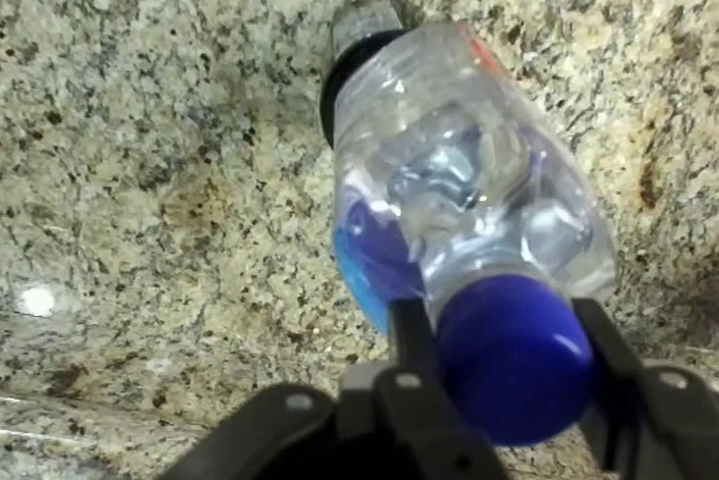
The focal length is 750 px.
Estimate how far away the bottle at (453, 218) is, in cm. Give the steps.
True size ≈ 6.5 cm
Edge pixels: (353, 294), (557, 140)
Apparent size = √((557 − 353)² + (294 − 140)²) = 256 px
Depth = focal length × true size ÷ apparent size = 750 × 6.5 ÷ 256 = 19.0 cm
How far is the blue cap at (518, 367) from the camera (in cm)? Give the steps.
True size ≈ 3.4 cm
Edge pixels: (474, 283), (553, 434)
Apparent size = √((553 − 474)² + (434 − 283)²) = 170 px
Depth = focal length × true size ÷ apparent size = 750 × 3.4 ÷ 170 = 15.0 cm
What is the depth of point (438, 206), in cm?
18.4
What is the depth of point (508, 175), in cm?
18.1
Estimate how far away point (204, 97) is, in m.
0.413
